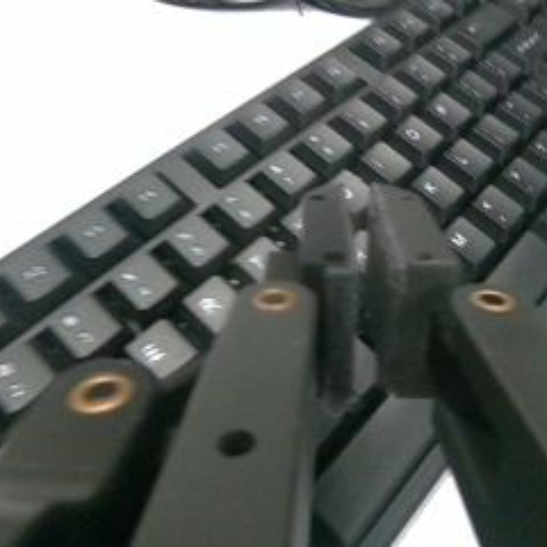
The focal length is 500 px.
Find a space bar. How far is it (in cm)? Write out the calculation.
Pixel: (363, 479)
Edges: (345, 452), (397, 492)
Span in pixels = √((397 − 345)² + (492 − 452)²) = 66 px
Real span ≈ 1.6 cm
Depth = focal length × real span / span in pixels = 500 × 1.6 / 66 = 12.1 cm
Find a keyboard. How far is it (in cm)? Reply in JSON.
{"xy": [456, 108], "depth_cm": 18.4}
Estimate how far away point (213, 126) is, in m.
0.170
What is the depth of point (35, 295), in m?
0.130
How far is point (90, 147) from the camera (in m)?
0.184
